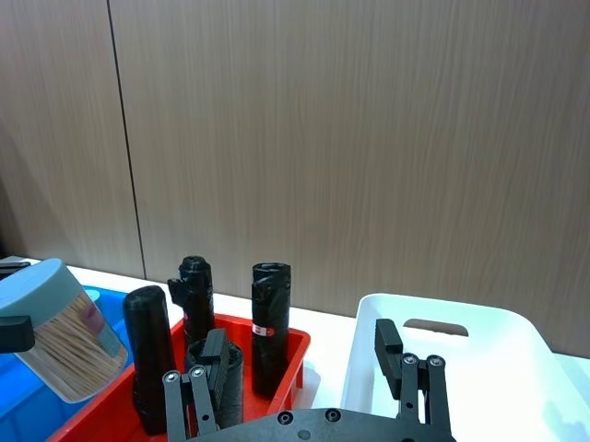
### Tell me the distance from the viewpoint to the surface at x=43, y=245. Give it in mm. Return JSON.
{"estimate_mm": 803}

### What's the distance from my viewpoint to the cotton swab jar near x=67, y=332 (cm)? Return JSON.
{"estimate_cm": 21.8}

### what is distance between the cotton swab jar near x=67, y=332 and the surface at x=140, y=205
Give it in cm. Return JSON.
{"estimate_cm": 50.8}

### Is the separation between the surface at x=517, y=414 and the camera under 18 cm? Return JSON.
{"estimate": false}

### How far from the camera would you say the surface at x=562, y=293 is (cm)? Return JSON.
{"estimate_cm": 51.0}

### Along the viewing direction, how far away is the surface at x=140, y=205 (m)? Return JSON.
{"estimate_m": 0.691}

